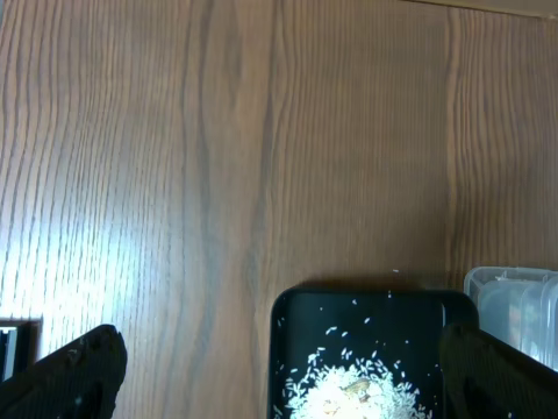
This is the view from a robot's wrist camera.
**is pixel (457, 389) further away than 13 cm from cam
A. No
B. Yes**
A

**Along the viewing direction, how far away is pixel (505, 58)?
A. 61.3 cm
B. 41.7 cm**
B

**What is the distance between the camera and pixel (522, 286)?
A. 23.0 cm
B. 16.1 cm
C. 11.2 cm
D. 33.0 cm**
D

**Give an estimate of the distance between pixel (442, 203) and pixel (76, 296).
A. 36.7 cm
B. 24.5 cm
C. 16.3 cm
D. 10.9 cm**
A

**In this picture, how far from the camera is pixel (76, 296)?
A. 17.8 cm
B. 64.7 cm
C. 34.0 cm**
C

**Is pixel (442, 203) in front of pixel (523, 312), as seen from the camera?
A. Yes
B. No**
B

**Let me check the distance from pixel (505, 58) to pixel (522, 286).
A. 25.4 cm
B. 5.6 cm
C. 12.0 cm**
A

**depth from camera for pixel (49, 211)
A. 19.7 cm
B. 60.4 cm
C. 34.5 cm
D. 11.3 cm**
C

